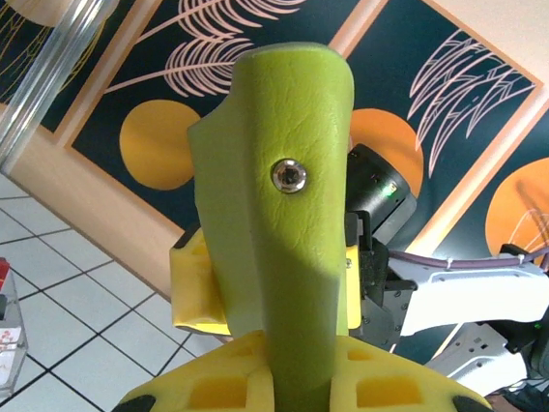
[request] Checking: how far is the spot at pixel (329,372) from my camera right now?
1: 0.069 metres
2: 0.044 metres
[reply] 1
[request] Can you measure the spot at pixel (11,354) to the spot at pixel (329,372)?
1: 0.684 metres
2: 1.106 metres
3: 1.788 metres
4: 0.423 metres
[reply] 4
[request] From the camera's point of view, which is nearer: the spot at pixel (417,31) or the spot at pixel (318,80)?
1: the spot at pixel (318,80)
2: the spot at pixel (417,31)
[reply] 1
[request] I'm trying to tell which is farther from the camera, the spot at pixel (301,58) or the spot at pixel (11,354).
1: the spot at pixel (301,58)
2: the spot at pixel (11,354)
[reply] 2
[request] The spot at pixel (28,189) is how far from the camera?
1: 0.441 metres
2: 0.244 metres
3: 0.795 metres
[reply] 3
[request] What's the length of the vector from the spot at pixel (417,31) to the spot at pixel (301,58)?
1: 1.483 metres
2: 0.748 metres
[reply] 2
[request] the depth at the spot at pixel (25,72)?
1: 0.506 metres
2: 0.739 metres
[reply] 2
